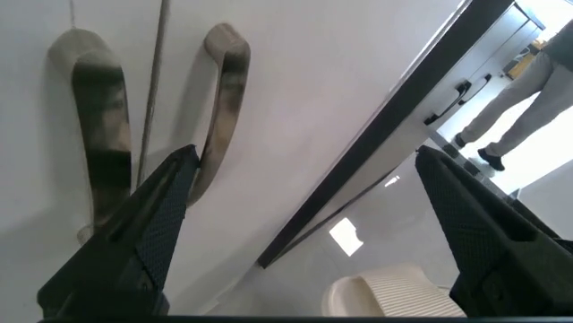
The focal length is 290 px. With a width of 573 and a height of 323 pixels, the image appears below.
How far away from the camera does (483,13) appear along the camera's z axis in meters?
0.351

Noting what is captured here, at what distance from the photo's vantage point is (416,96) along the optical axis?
1.423ft

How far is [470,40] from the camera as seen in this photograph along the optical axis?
0.375 metres
